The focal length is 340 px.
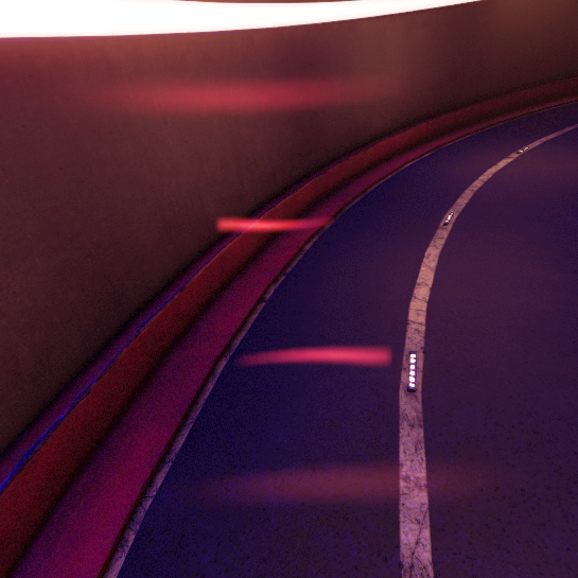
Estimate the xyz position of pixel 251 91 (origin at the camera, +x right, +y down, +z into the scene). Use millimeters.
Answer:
(-1455, -7758, 13155)

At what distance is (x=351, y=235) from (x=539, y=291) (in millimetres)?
6890

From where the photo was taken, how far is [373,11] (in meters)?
18.5

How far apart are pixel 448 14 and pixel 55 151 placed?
2581 centimetres

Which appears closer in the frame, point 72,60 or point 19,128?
point 19,128

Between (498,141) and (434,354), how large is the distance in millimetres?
20018

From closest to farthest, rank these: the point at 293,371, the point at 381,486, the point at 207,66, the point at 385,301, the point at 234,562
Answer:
1. the point at 234,562
2. the point at 381,486
3. the point at 293,371
4. the point at 385,301
5. the point at 207,66

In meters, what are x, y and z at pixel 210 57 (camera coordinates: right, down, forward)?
(-2.61, -7.70, 11.13)

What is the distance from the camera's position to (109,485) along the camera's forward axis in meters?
6.93

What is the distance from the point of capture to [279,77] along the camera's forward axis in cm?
1438

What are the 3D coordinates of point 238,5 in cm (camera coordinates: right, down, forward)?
(-184, -1026, 1205)

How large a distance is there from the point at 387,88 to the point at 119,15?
1704 cm

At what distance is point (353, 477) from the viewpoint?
251 inches

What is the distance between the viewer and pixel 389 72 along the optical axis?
20460 millimetres

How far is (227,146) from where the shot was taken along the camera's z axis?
40.9 ft

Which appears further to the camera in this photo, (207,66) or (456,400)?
(207,66)

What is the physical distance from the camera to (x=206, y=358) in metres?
9.45

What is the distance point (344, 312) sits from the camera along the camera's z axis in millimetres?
10288

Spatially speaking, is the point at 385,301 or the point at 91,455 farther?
the point at 385,301

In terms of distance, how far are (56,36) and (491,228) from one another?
14.3 metres

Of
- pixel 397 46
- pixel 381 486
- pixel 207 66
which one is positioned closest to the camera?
pixel 381 486

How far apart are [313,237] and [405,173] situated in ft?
28.6

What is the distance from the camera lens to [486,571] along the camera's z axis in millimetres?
4996
